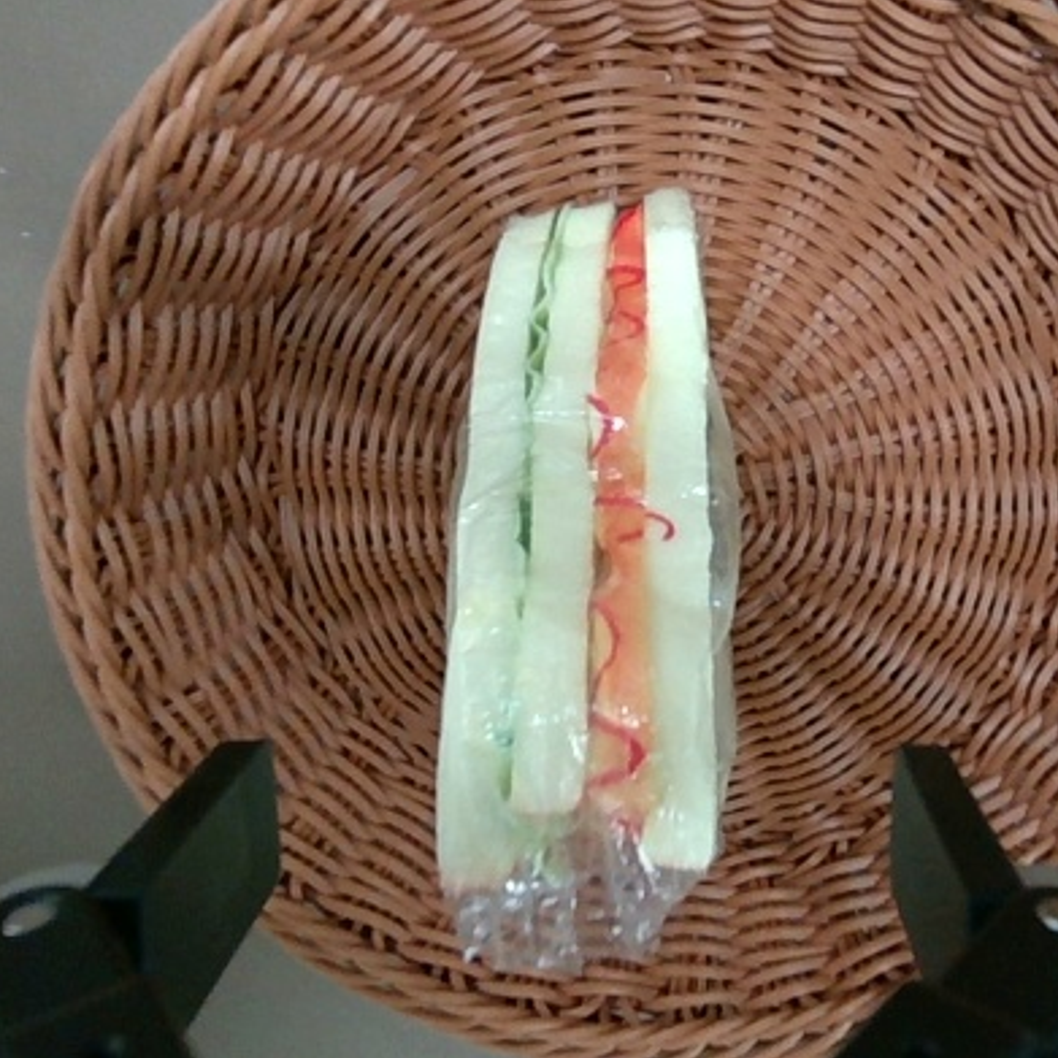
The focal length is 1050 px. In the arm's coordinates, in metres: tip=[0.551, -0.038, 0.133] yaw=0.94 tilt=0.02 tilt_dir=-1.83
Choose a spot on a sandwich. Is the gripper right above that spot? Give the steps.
Sandwich: pixel (588, 575)
Going straight down, the gripper lands at: (600, 718)
Gap right in the image ≈ -0.003 m
Gap up in the image ≈ 0.019 m
Image right, in the arm's axes = (cos(yaw), sin(yaw)) = (cos(0.94), sin(0.94)) = (0.590, 0.808)
Image up, in the arm's axes = (-sin(yaw), cos(yaw)) = (-0.808, 0.590)
Move = gap right · image right + gap up · image up = -0.003 · (0.590, 0.808) + 0.019 · (-0.808, 0.590) = (-0.017, 0.009) m
Target = tip + move = (0.551, -0.038) + (-0.017, 0.009) = (0.534, -0.029) m
Length of the move = √((-0.017)² + 0.009²) = 0.019 m
Lined up (within 0.02 m)? 0.019 < 0.02, so yes
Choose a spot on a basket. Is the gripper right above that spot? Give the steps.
Basket: pixel (1016, 439)
Going straight down, the gripper lands at: (600, 718)
Gap right in the image ≈ 0.100 m
Gap up in the image ≈ 0.029 m
Image right, in the arm's axes = (cos(yaw), sin(yaw)) = (cos(0.94), sin(0.94)) = (0.590, 0.808)
Image up, in the arm's axes = (-sin(yaw), cos(yaw)) = (-0.808, 0.590)
Move = gap right · image right + gap up · image up = 0.100 · (0.590, 0.808) + 0.029 · (-0.808, 0.590) = (0.036, 0.098) m
Target = tip + move = (0.551, -0.038) + (0.036, 0.098) = (0.587, 0.060) m
Length of the move = √(0.036² + 0.098²) = 0.104 m
Lined up (within 0.02 m)? 0.104 ≥ 0.02, so no
